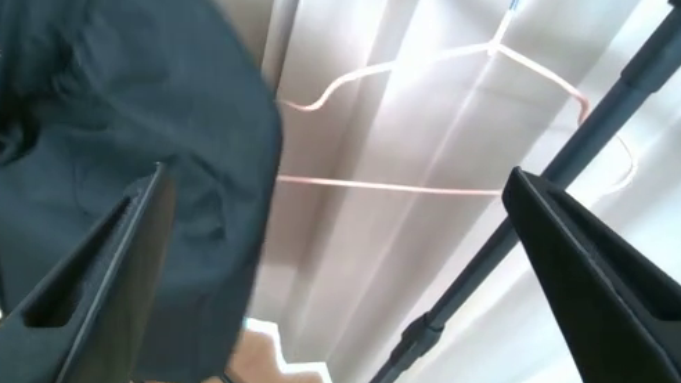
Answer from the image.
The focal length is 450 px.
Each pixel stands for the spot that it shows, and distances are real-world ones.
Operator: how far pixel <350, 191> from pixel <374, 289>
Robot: About 284mm
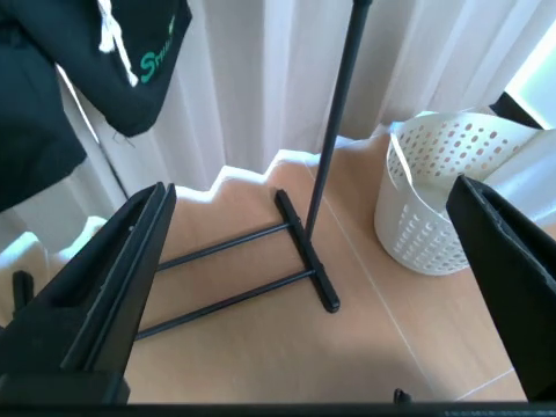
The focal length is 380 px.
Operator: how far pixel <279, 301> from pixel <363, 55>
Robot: About 704mm
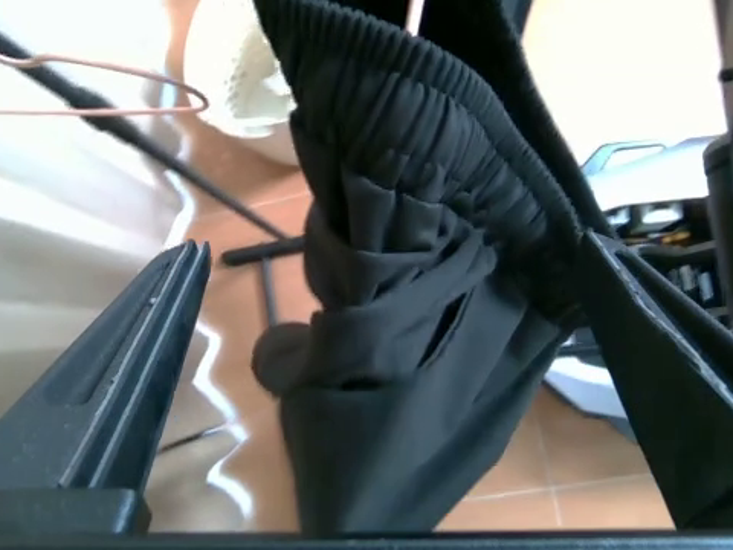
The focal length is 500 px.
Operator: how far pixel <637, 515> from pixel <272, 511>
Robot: About 867mm
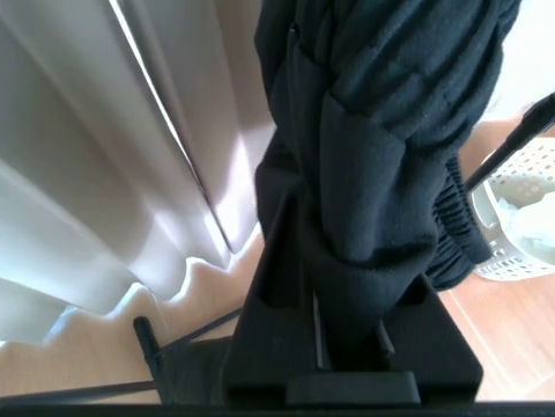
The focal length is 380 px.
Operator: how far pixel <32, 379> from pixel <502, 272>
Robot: About 1398mm
